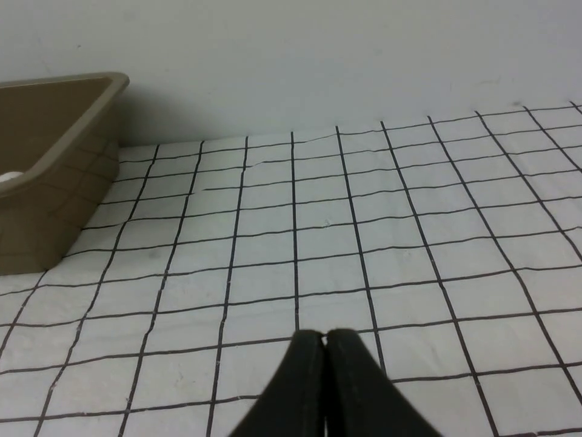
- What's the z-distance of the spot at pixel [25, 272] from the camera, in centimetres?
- About 43.1 cm from the camera.
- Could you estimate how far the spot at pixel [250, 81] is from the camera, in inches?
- It's about 22.4 in away.
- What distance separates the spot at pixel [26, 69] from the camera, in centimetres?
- About 57.1 cm from the camera.
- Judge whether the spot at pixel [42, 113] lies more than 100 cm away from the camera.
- nope
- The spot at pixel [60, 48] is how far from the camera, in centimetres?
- Its depth is about 55.7 cm.
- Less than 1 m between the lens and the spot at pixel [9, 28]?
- yep
